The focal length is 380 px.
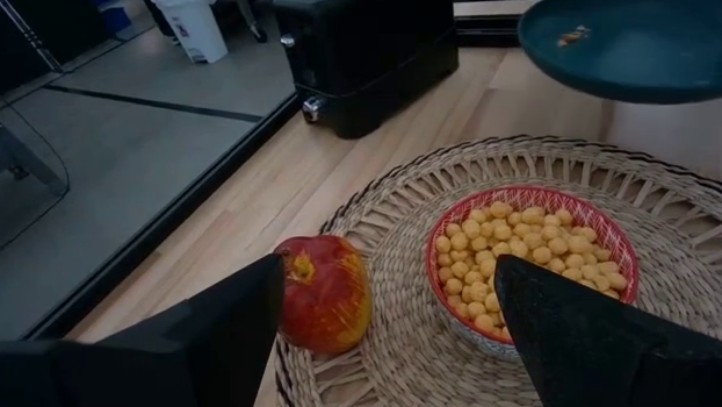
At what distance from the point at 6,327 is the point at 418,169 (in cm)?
199.5

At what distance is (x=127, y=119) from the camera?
285.0 centimetres

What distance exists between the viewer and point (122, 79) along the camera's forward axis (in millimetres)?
3508

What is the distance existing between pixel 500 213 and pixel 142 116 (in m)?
3.162

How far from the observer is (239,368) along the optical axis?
0.076 m

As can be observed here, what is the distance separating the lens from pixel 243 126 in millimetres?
2403

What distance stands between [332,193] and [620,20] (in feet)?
1.108

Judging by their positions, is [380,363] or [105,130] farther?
[105,130]

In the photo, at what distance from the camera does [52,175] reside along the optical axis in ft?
7.423

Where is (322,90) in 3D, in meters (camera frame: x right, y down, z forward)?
(-0.047, -0.136, 0.455)

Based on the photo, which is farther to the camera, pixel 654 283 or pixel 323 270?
pixel 654 283

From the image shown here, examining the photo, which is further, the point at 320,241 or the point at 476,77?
the point at 476,77

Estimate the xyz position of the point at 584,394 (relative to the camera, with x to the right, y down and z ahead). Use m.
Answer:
(0.043, 0.037, 0.071)

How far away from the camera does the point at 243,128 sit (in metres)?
2.372

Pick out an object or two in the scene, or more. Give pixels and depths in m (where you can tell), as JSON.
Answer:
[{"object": "bowl", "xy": [528, 258]}, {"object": "apple", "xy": [325, 293], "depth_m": 0.221}]

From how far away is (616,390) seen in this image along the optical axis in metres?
0.063

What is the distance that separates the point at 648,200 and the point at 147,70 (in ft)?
13.640

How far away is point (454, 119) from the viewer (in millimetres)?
461
